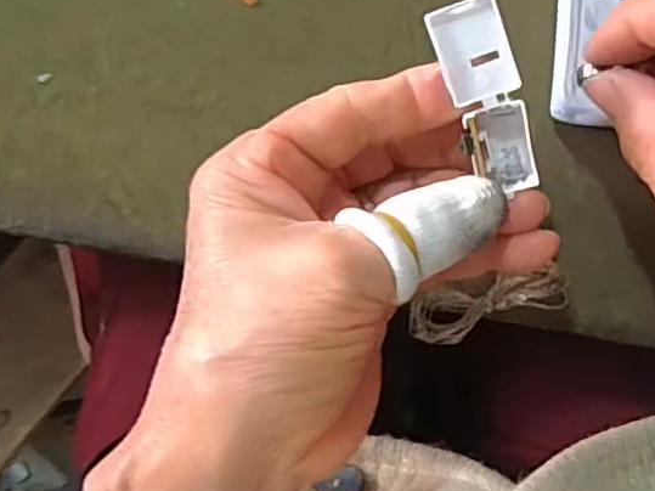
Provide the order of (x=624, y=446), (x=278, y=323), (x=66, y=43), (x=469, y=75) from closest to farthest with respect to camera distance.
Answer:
1. (x=278, y=323)
2. (x=469, y=75)
3. (x=66, y=43)
4. (x=624, y=446)

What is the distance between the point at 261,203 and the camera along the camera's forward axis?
0.642 ft

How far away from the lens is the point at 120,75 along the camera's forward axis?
0.269m

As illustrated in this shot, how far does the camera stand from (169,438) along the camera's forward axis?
7.37 inches

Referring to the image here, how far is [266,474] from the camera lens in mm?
190

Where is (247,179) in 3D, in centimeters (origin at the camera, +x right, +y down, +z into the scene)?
(-2.1, -1.8, 19.7)

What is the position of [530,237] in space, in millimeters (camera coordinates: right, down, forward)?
(60, -2, 215)

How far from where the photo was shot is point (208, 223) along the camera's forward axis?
0.198 meters

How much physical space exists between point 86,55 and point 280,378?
0.509 feet

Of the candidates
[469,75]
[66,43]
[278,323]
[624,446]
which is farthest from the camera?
[624,446]

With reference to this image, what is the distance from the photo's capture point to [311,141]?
8.07 inches

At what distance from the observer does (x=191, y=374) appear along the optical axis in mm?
183

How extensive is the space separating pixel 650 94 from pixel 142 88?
0.172 metres

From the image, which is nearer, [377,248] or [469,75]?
[377,248]

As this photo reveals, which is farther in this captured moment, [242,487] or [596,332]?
[596,332]

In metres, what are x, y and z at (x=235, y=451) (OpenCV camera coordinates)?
(-0.023, 0.051, 0.182)

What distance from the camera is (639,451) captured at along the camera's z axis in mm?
326

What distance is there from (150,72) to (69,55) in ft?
0.094

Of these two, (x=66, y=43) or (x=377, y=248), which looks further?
(x=66, y=43)

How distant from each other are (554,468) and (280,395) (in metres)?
0.169

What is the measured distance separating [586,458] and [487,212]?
6.41 inches

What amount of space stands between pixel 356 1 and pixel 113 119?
0.327 feet

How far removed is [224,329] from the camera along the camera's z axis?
18.2cm
